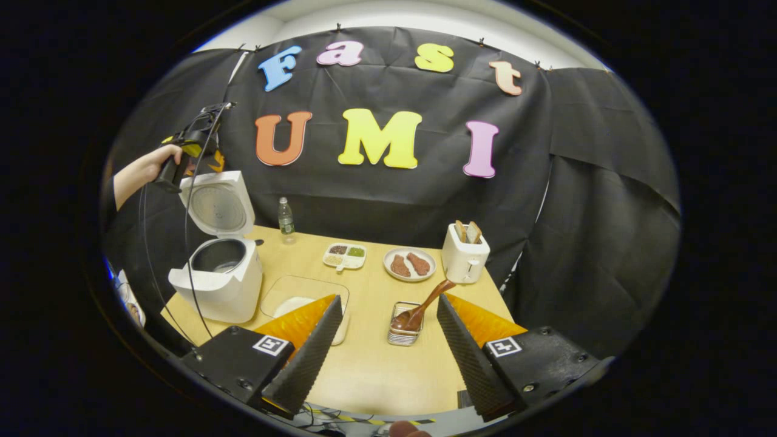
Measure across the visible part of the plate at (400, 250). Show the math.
Actual size: about 20.5 cm
Edges: (383, 264), (435, 264)
Size in the image = 435 - 383 = 52 px
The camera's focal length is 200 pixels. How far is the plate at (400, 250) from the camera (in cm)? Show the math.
Depth = focal length * actual size / size in the image = 200 * 20.5 / 52 = 78.8 cm
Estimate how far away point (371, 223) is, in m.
0.96
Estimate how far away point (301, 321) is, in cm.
9.5
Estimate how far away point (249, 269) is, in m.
0.43
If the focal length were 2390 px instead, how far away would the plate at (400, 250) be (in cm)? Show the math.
Depth = focal length * actual size / size in the image = 2390 * 20.5 / 52 = 942.2 cm
